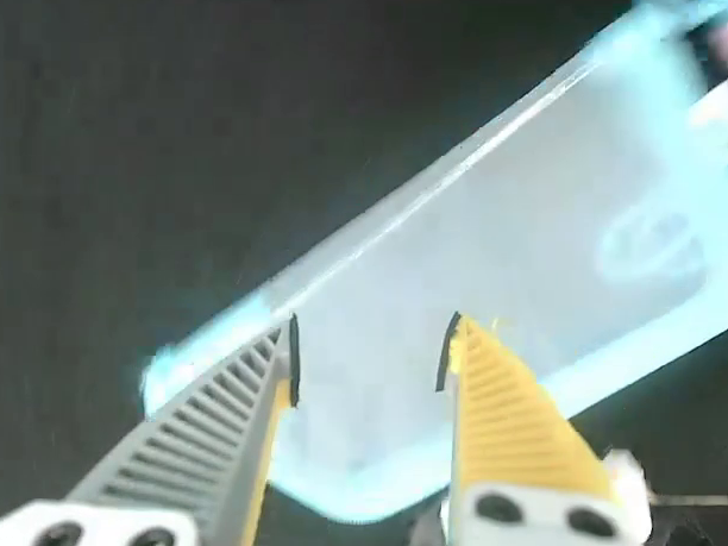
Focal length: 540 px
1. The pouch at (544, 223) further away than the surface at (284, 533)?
No.
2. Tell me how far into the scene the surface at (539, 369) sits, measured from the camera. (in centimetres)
Approximately 24.0 centimetres.
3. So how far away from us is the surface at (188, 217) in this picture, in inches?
Approximately 8.7 inches.
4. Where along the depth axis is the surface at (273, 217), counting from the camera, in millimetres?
Approximately 219 millimetres.
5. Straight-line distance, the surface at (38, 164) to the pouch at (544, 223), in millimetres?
Approximately 205 millimetres.
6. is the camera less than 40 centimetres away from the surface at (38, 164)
Yes.
